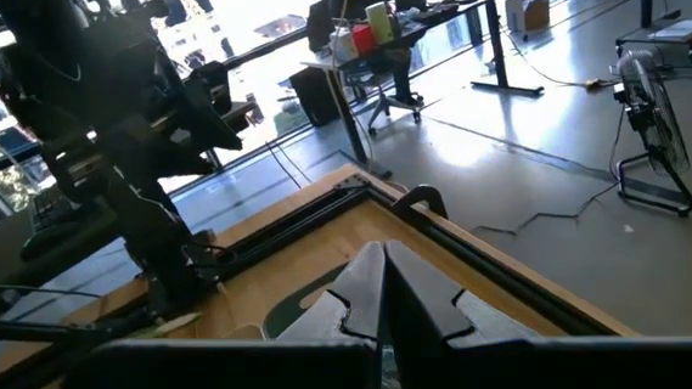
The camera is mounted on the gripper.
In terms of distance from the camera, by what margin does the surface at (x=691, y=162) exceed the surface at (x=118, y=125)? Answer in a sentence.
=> Behind the surface at (x=118, y=125), at a greater camera distance, sits the surface at (x=691, y=162), by 1393 millimetres.
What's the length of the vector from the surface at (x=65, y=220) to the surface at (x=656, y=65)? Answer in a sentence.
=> distance from the surface at (x=65, y=220) to the surface at (x=656, y=65) is roughly 2045 millimetres
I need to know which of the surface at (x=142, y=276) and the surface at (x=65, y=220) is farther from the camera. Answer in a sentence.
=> Comparing the surface at (x=65, y=220) and the surface at (x=142, y=276), the more distant object is the surface at (x=65, y=220).
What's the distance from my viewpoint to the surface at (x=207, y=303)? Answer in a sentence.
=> The z-distance from the camera to the surface at (x=207, y=303) is 645 millimetres.
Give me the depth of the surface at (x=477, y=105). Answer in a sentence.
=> The surface at (x=477, y=105) lies at roughly 3030 millimetres from the camera.
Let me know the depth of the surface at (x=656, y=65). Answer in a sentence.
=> The picture puts the surface at (x=656, y=65) at a depth of 1483 millimetres.
